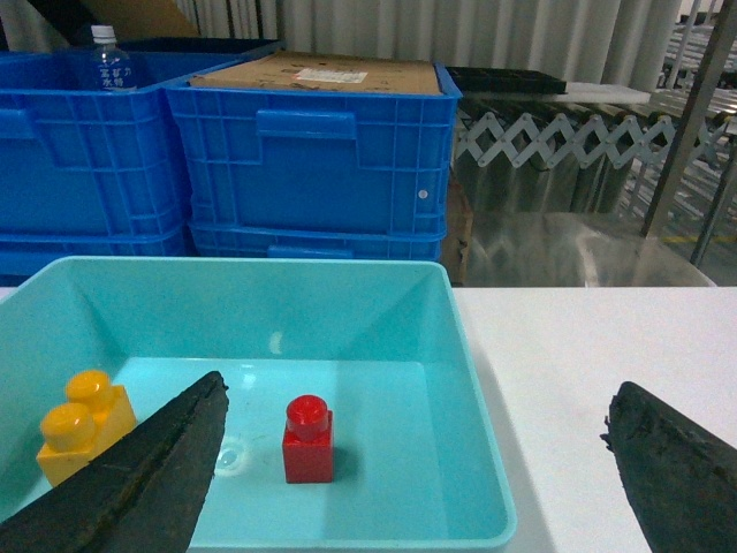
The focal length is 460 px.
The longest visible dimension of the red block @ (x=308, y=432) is 2.3 in.
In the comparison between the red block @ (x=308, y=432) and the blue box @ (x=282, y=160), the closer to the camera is the red block.
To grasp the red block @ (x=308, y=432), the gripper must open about 1.2 in.
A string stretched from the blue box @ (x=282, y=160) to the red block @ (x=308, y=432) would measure 13.1 in.
